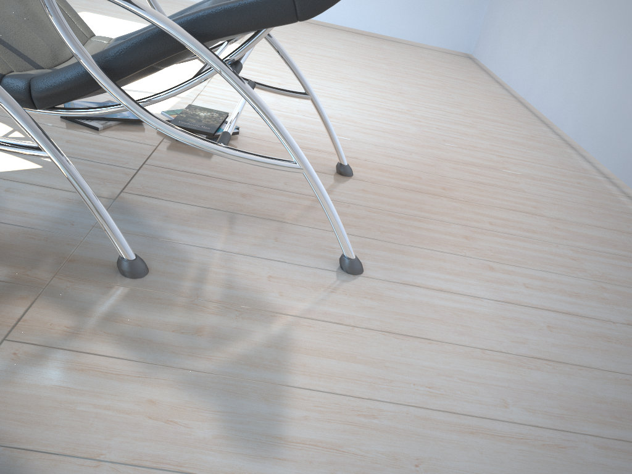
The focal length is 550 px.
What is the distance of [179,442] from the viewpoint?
1.02 metres

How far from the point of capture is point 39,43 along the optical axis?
173 centimetres

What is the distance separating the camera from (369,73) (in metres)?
4.23

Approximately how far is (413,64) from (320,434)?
443 cm

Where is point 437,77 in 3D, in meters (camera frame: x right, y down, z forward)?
(1.04, -1.36, 4.67)

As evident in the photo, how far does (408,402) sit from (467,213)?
3.88 feet

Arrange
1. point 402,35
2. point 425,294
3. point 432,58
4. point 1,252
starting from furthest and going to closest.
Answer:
point 402,35, point 432,58, point 425,294, point 1,252

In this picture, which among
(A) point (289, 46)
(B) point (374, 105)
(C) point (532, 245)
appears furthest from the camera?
(A) point (289, 46)

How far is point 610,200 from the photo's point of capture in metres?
2.74

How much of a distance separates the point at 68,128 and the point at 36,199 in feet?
2.03

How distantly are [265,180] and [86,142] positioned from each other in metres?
0.70

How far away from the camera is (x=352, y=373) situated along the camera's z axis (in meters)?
1.27

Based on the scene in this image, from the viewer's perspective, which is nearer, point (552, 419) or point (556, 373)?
point (552, 419)

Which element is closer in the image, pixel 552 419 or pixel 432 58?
pixel 552 419

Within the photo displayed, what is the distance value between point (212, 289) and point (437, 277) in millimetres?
721

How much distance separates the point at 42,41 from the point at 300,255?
1.07m

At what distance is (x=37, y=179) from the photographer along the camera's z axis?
1.76m

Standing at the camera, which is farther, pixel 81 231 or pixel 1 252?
pixel 81 231

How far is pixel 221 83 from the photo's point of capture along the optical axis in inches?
124

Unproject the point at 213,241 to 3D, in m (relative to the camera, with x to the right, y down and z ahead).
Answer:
(-0.31, 0.01, 1.66)

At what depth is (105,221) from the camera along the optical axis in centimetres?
136

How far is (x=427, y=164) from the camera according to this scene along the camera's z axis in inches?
105

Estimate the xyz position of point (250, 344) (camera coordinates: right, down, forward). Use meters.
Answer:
(-0.15, 0.25, 1.29)
